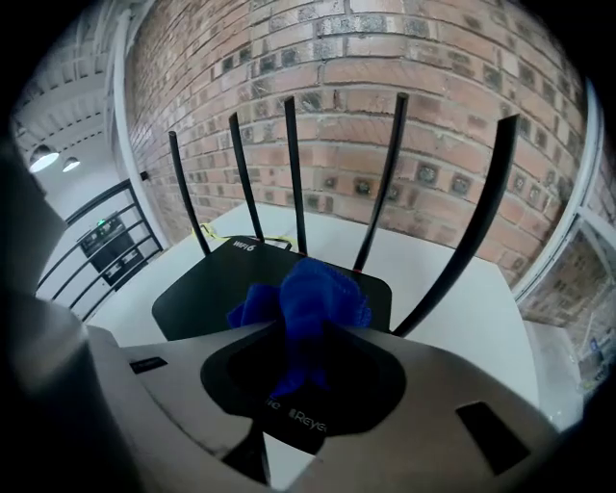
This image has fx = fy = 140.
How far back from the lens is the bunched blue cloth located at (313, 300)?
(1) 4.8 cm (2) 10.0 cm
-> 2
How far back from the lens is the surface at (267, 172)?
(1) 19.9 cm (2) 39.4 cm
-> 2
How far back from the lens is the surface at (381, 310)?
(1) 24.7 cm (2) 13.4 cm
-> 2
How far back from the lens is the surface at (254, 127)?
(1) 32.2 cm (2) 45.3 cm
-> 1
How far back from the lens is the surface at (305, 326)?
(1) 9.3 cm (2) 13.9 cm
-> 1
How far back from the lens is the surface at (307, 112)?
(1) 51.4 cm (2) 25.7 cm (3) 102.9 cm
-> 2
